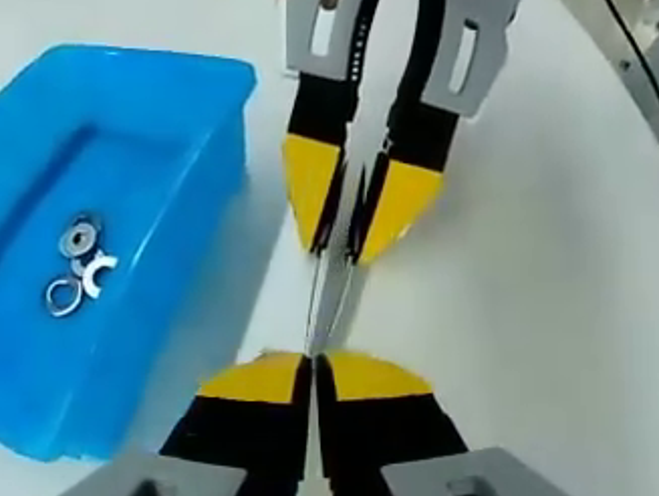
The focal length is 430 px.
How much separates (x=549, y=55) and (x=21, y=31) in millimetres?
495

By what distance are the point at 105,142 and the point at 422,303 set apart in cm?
18.3

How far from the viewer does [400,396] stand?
91mm

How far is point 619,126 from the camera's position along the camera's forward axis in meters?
0.258

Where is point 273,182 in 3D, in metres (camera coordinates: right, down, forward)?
(-0.027, -0.031, 0.202)

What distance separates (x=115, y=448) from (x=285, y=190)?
13.5 centimetres

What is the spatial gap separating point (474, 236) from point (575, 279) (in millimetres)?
55

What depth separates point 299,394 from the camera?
0.319 ft

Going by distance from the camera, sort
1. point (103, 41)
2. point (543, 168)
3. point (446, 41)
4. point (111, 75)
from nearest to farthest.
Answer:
1. point (446, 41)
2. point (111, 75)
3. point (543, 168)
4. point (103, 41)

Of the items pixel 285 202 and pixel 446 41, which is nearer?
pixel 446 41

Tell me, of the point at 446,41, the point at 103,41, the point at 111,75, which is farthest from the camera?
the point at 103,41

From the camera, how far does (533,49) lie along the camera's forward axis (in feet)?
1.033

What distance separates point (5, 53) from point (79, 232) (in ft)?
0.841

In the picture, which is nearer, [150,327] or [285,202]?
[150,327]

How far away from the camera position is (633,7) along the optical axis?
2.721 meters

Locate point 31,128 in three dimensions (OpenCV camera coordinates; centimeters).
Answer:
(-15.3, -5.4, 17.4)

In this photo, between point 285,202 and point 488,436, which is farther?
point 285,202

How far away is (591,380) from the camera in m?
0.150

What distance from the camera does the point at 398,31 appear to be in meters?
0.308

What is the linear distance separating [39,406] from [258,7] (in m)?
0.338

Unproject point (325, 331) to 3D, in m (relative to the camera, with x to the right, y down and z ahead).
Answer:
(-0.001, 0.032, 0.160)

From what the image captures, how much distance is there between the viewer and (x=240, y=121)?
172 millimetres

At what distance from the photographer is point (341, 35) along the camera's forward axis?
131 mm
